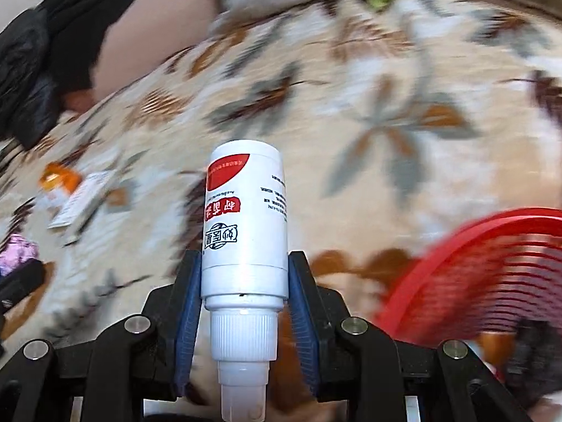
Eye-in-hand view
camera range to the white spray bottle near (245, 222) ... 108 mm
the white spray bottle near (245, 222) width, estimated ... 28 mm
